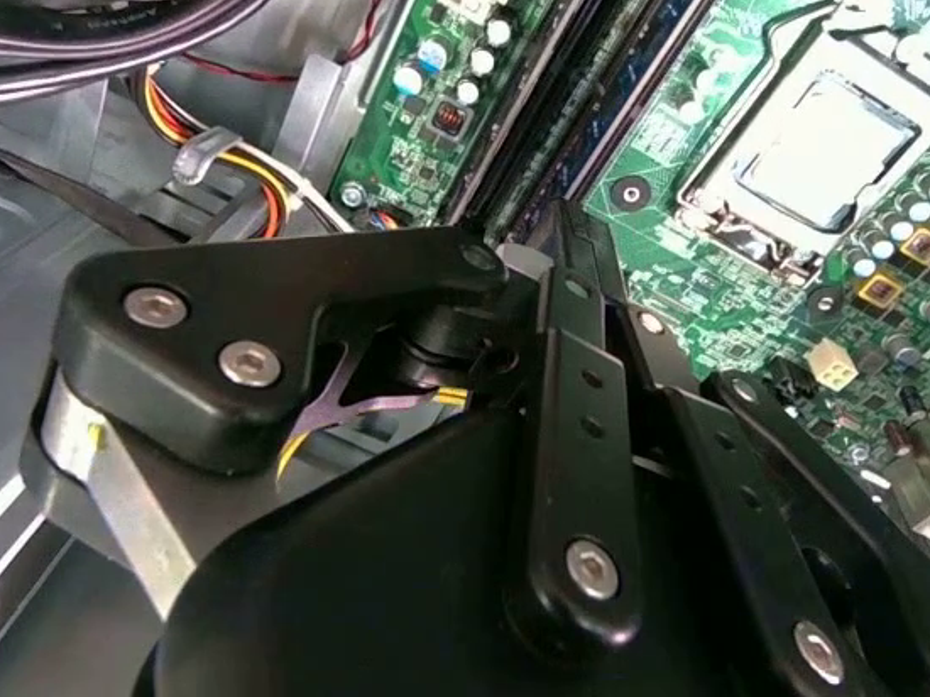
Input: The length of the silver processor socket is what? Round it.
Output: 7 centimeters
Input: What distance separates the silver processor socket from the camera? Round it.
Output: 18 centimeters
